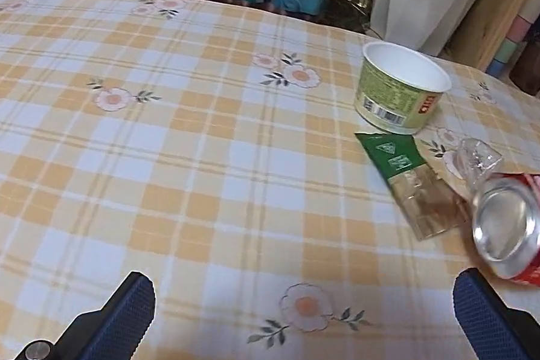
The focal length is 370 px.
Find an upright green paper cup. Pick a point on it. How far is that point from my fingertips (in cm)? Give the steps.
Where the fingertips would meet: at (300, 262), depth ≈ 13.1 cm
Upright green paper cup: at (401, 94), depth ≈ 29.3 cm
Ahead = object depth - fingertip depth = 29.3 - 13.1 = 16.2 cm
Right of the fingertips ≈ 8.2 cm
Down from the fingertips ≈ -9.3 cm
Distance = √(ahead² + right² + down²) = √(16.2² + 8.2² + (-9.3)²) = 20.4 cm
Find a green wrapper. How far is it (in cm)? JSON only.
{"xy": [401, 157], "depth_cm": 28.3}
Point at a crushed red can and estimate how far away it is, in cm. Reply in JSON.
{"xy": [510, 230], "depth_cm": 21.2}
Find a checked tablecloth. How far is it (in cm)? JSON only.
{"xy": [123, 157], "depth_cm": 23.7}
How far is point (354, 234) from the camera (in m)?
0.244
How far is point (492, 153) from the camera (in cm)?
32.2
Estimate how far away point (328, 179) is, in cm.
27.3
